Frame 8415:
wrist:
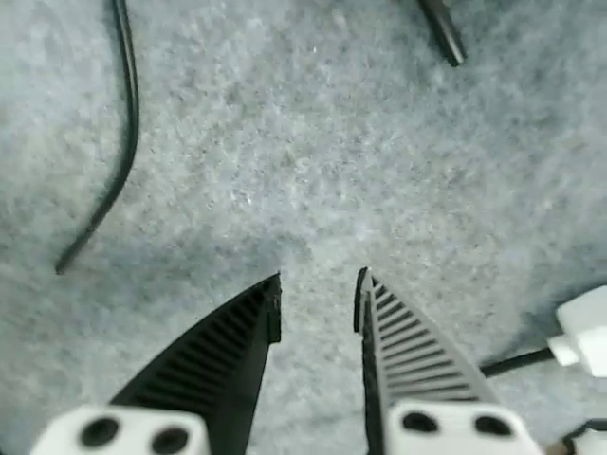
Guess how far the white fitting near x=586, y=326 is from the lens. The camera is 6.3 inches from the white fitting near x=586, y=326.
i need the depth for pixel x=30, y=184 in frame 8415 Pixel x=30, y=184 in frame 8415 sits about 5.5 inches away.
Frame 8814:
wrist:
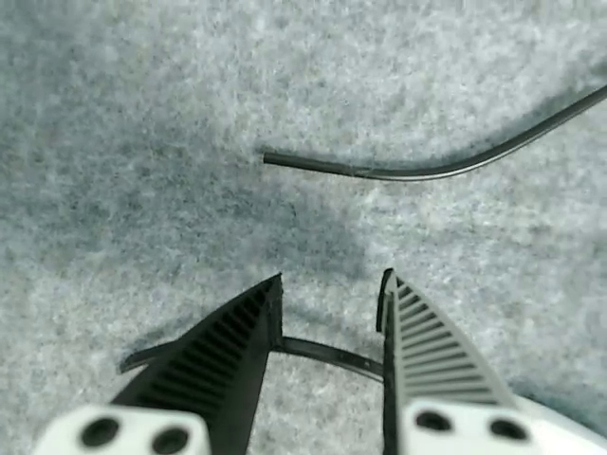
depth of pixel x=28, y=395 The depth is 5.7 inches.
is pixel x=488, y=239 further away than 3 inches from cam Yes.
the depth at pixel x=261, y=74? Estimated at 5.0 inches.
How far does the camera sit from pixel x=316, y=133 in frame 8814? It's about 5.1 inches away.
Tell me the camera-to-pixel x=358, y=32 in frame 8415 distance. I'd say 4.7 inches.
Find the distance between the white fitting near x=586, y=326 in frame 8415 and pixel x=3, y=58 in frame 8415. Around 8.4 inches.
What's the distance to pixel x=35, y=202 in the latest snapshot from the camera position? Close to 5.2 inches.
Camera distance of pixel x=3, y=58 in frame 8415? Pixel x=3, y=58 in frame 8415 sits about 4.7 inches away.
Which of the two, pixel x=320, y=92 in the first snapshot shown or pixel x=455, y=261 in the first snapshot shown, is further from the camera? Pixel x=455, y=261 in the first snapshot shown is more distant.
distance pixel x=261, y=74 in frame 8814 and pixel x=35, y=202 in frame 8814 Looks like 3.2 inches.
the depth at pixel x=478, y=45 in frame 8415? The depth is 4.8 inches.
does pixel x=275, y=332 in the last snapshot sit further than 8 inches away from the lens No.
